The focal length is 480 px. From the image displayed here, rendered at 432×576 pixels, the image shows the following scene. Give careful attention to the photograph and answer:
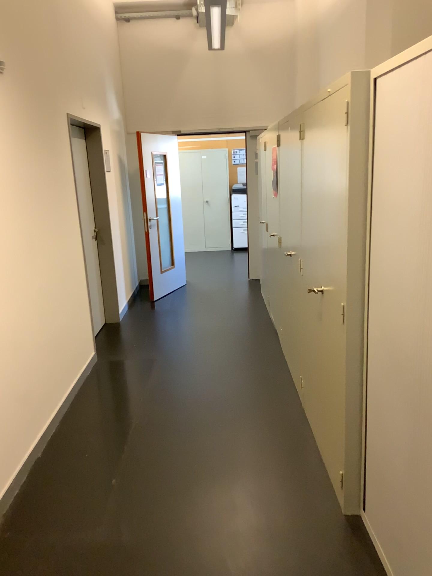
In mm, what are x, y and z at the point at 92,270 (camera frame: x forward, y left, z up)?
(4418, 1137, 108)

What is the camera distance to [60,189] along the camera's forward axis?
3.32 metres

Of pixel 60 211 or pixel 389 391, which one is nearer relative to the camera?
pixel 389 391

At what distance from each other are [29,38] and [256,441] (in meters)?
2.76

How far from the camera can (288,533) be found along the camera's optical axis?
2.10 meters

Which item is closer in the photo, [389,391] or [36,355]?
[389,391]

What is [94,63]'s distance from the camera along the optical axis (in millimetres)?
4523

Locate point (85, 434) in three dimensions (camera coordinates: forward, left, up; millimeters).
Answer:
(2984, 810, -954)

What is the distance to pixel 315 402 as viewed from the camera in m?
2.60

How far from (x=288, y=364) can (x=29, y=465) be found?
1.95 meters

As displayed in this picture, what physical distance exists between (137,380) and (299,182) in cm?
195

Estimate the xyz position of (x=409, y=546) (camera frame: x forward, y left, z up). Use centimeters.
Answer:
(157, -64, -87)

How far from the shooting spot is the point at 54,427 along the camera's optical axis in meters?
3.00

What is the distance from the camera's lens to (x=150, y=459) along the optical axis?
8.85 feet

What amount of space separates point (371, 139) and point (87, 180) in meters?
3.41

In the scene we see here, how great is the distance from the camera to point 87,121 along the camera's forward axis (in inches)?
164

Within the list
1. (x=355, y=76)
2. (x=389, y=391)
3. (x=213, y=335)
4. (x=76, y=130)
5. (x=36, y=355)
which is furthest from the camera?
(x=213, y=335)

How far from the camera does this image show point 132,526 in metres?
2.19

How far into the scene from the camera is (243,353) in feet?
13.7

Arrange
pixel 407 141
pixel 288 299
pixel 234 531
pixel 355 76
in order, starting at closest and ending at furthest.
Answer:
pixel 407 141
pixel 355 76
pixel 234 531
pixel 288 299

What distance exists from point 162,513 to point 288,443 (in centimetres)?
87

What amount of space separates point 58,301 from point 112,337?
4.83 feet

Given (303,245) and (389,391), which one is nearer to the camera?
(389,391)
